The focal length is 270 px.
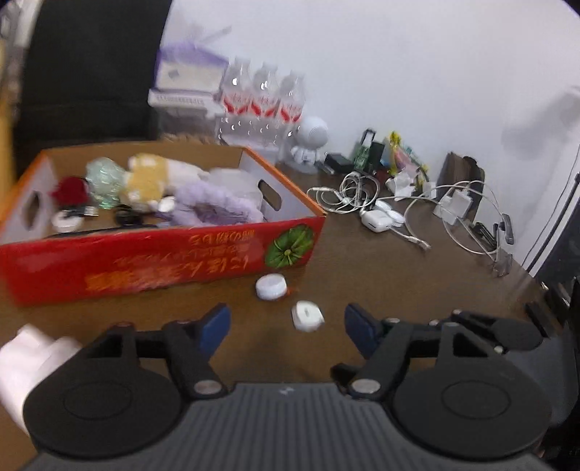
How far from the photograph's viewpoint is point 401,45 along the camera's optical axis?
0.568 meters

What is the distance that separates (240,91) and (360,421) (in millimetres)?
559

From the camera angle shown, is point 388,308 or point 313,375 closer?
point 313,375

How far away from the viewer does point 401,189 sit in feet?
2.201

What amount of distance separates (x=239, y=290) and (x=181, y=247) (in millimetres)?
79

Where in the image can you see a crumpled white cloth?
(29, 359)

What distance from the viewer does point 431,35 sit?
1.880 feet

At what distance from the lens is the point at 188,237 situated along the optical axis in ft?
0.674

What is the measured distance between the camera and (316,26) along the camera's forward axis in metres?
0.465

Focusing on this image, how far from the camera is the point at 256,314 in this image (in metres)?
0.242

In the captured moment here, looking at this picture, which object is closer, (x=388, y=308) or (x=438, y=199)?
(x=388, y=308)

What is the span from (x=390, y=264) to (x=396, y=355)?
33.4 centimetres

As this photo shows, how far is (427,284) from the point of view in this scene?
0.366 metres

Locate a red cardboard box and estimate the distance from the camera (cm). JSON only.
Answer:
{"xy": [152, 259], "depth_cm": 20.0}

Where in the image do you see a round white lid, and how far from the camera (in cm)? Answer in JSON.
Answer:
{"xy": [271, 287], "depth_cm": 25.3}

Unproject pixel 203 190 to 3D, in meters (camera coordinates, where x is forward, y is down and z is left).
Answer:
(0.278, -0.055, 0.091)

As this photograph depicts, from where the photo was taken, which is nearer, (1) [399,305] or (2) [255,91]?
(1) [399,305]

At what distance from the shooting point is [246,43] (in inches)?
17.19

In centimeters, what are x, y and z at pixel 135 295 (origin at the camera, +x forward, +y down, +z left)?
(21.3, 4.8, 13.8)

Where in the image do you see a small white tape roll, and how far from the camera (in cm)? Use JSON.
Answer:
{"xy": [307, 316], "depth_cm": 24.8}

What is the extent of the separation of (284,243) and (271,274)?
0.143ft
